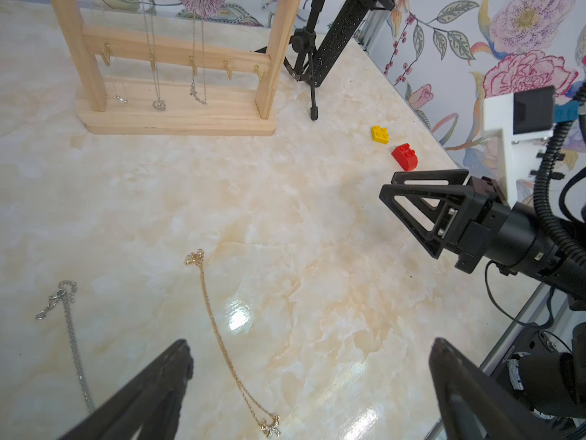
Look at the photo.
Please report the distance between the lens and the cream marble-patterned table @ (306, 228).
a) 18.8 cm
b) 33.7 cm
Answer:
b)
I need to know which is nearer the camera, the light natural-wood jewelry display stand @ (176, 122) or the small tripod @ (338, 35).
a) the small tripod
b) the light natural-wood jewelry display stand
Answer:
b)
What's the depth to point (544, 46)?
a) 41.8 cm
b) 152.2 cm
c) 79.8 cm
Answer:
a)
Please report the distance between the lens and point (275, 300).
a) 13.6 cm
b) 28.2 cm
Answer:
b)
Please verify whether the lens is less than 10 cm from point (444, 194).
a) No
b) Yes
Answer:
a)
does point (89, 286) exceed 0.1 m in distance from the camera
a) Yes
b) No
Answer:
a)
